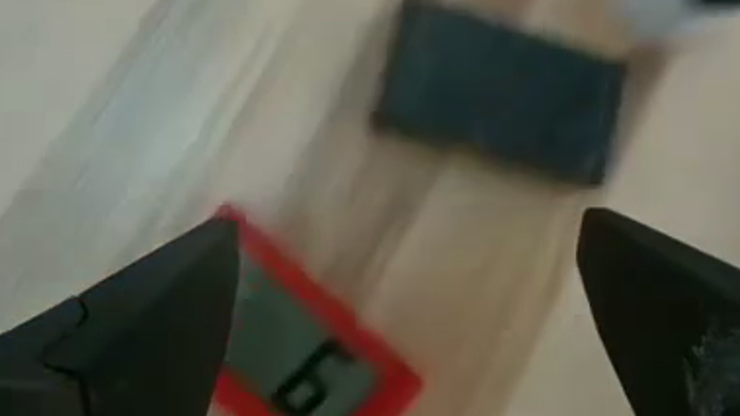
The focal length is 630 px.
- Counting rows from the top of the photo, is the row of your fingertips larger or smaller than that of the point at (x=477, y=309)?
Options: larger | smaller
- smaller
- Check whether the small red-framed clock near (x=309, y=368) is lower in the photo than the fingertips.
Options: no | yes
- yes
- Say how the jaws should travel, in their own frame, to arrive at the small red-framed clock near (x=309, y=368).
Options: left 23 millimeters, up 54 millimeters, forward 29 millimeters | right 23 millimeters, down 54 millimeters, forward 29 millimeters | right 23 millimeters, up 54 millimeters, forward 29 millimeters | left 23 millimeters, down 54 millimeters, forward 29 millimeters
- left 23 millimeters, down 54 millimeters, forward 29 millimeters
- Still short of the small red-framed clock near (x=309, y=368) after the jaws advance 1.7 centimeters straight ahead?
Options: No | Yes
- Yes
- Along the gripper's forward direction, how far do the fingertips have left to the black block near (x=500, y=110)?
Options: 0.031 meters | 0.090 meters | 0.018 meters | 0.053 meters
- 0.053 meters
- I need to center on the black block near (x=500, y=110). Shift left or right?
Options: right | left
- right
